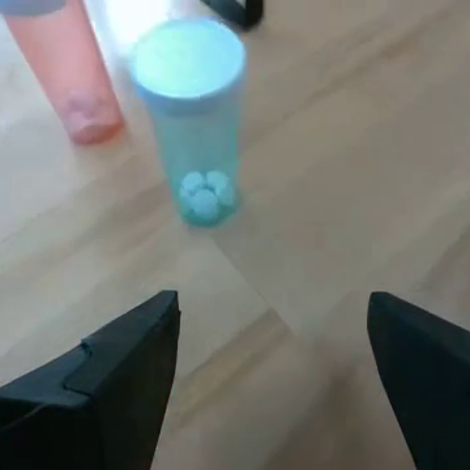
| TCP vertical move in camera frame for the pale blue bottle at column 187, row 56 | up |
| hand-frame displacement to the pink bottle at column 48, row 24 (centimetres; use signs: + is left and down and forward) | (+6.4, -7.1, +3.1) |
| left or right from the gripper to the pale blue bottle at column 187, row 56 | left |
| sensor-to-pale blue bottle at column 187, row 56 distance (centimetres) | 9.9 |
